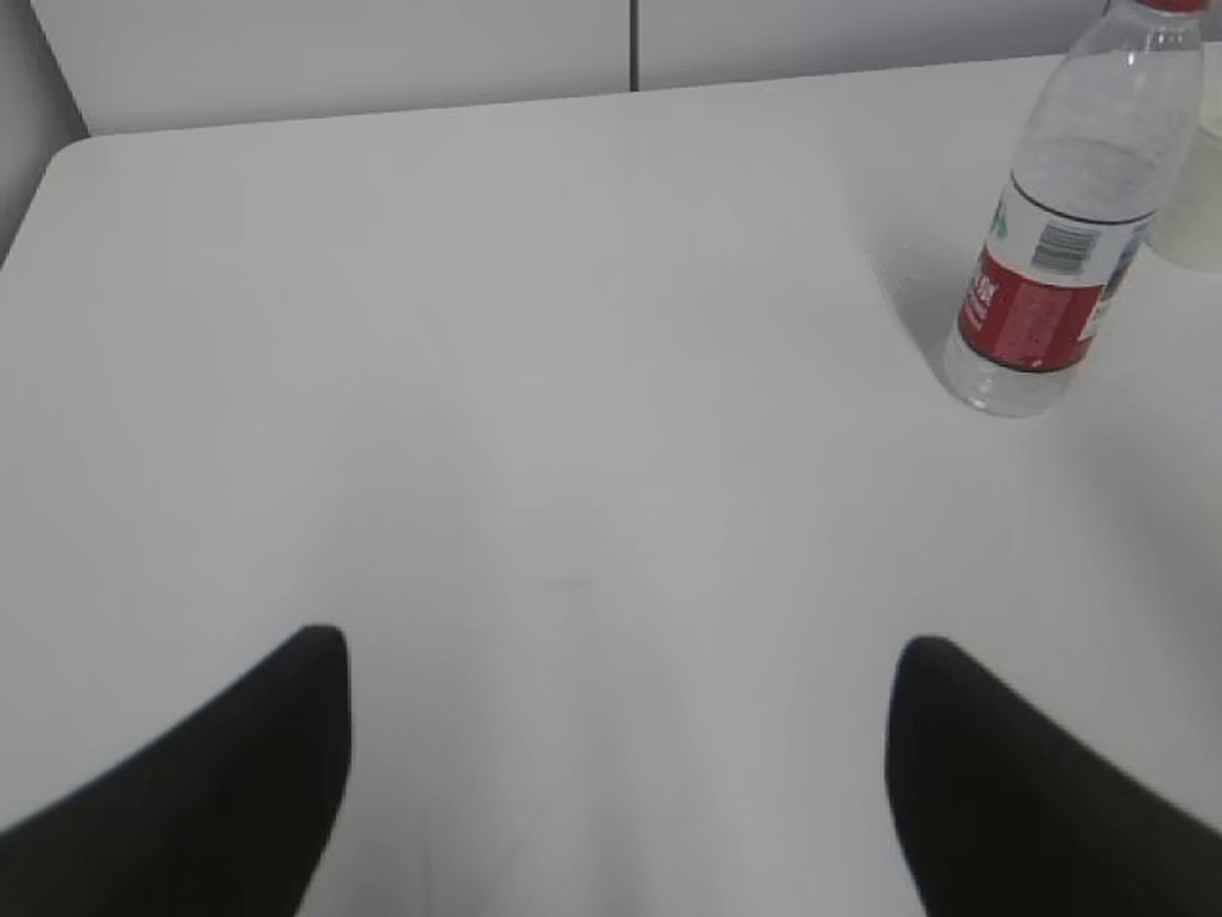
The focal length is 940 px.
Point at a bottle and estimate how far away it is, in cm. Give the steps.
Position in the image: (1104, 142)
Edge pixels: (1013, 168), (1149, 230)
Size in the image = sqrt((1149 - 1013)**2 + (230 - 168)**2) = 149 px
True size ~ 6.0 cm
Distance = focal length * true size / size in the image = 940 * 6.0 / 149 = 37.9 cm
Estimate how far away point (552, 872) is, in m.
0.33
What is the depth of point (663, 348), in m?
0.51
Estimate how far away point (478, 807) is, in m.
0.34
